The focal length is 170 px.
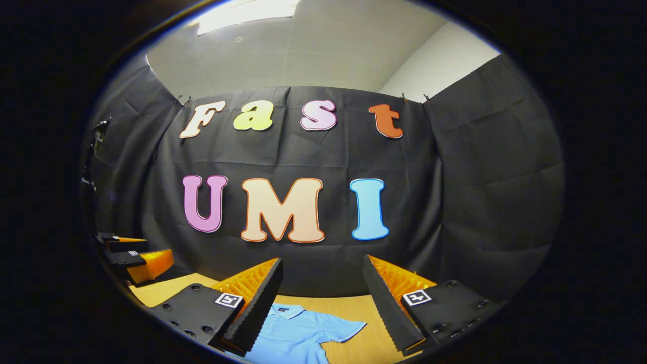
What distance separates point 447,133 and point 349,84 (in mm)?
2202

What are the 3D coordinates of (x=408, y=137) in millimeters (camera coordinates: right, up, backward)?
(534, 321, -889)

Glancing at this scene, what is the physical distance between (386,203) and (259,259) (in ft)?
2.140

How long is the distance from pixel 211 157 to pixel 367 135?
839 millimetres

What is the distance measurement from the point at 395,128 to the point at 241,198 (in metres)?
0.993

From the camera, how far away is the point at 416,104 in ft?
3.568

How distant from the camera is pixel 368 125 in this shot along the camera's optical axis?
34.96 inches

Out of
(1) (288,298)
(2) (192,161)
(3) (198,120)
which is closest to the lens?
(1) (288,298)

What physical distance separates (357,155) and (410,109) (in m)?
0.758

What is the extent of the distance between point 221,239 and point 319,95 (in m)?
1.101

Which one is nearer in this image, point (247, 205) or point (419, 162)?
point (247, 205)

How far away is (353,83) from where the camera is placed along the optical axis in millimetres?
2317

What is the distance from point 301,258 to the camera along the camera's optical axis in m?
0.608

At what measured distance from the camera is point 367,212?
69.2cm

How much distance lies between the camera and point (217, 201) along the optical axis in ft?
1.964

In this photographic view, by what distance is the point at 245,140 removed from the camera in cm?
71.1

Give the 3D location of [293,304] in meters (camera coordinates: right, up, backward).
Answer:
(-0.128, -0.586, -0.483)

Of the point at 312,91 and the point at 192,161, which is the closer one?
the point at 192,161

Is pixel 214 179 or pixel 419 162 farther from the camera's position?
pixel 419 162

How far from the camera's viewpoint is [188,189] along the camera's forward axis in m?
0.552

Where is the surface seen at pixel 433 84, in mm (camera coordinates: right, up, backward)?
(1150, 1171, -1088)

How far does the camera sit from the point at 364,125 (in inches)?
34.80

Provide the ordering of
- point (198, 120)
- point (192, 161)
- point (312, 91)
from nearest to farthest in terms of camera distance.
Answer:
point (192, 161) < point (198, 120) < point (312, 91)
